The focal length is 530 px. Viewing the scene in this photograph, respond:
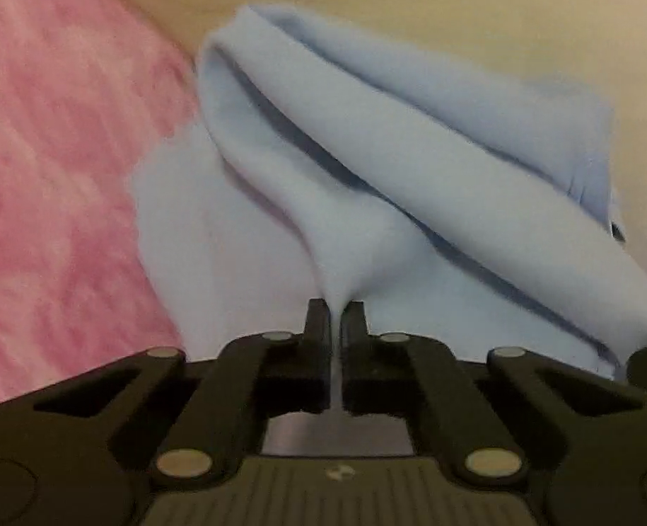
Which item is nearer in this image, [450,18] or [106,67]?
[450,18]

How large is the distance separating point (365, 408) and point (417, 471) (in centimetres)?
4.1

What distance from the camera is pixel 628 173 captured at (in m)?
0.355

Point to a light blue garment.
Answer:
(392,187)

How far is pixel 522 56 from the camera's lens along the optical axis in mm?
340

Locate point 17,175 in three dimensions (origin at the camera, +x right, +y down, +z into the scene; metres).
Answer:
(-0.220, -0.055, 0.327)

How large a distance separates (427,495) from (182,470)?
0.105 ft

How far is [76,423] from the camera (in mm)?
72

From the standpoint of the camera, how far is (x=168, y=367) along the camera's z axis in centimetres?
9.5

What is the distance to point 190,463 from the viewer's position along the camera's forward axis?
6.8 cm

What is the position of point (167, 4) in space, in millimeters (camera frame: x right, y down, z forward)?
(-137, -218, 401)

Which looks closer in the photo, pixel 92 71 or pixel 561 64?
pixel 561 64

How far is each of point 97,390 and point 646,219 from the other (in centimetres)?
41.4

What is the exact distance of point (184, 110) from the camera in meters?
0.412

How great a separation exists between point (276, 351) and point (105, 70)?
0.372 m

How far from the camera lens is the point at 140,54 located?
41.1 cm

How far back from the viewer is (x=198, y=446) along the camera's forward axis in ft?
0.235

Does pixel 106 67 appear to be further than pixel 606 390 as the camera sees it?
Yes
